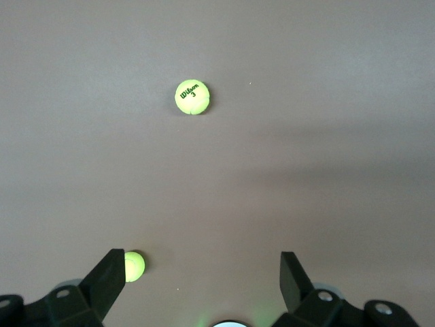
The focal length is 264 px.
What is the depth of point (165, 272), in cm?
65.8
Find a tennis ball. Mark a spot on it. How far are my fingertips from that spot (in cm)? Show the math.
Where the fingertips would meet: pixel (202, 266), depth ≈ 16.4 cm
Tennis ball: pixel (192, 97), depth ≈ 50.1 cm
Forward = object depth - fingertip depth = 50.1 - 16.4 = 33.7 cm
Right of the fingertips ≈ -4.1 cm
Down from the fingertips ≈ -19.4 cm
Total distance = √(forward² + right² + down²) = √(33.7² + (-4.1)² + (-19.4)²) = 39.1 cm
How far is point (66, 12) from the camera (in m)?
0.531
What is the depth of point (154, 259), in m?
0.652
